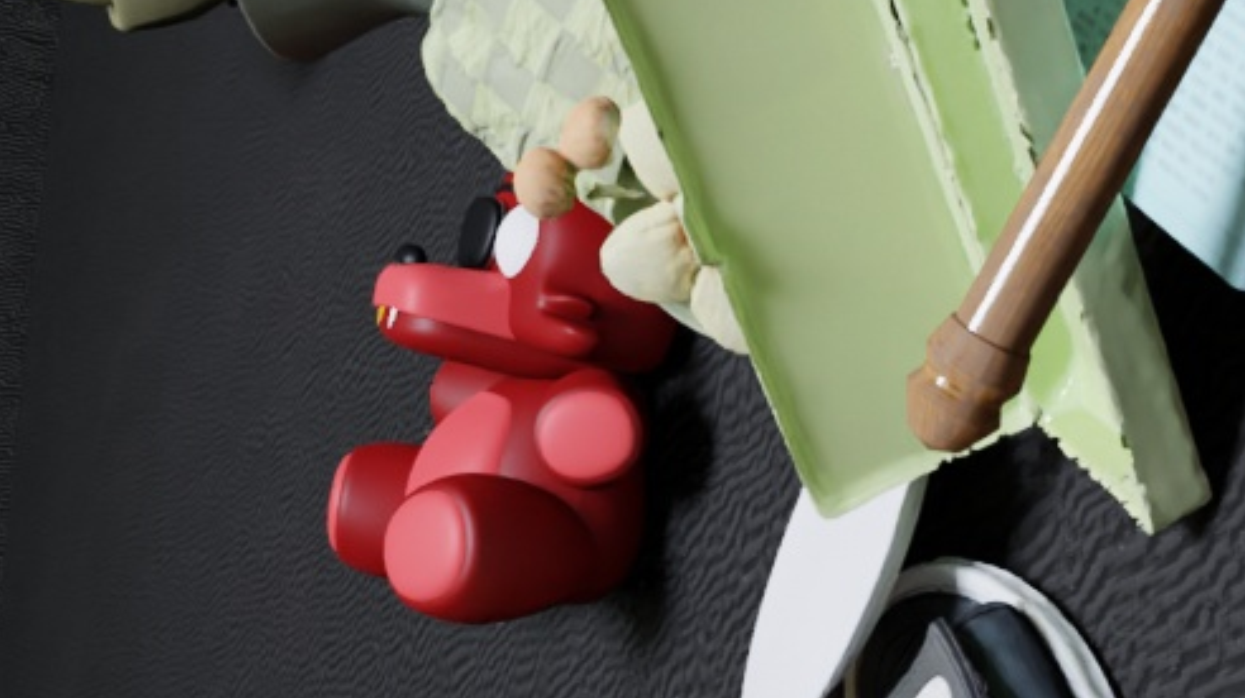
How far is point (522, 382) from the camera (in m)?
0.817
